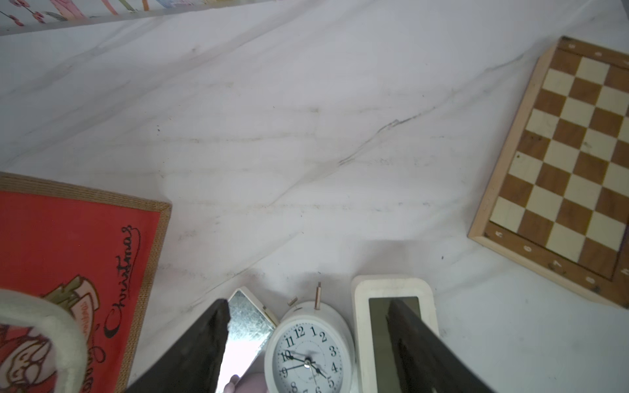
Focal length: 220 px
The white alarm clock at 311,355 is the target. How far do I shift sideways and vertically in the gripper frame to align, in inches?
right 0.1 inches / down 5.5 inches
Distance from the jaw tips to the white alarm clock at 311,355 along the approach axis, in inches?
2.3 inches
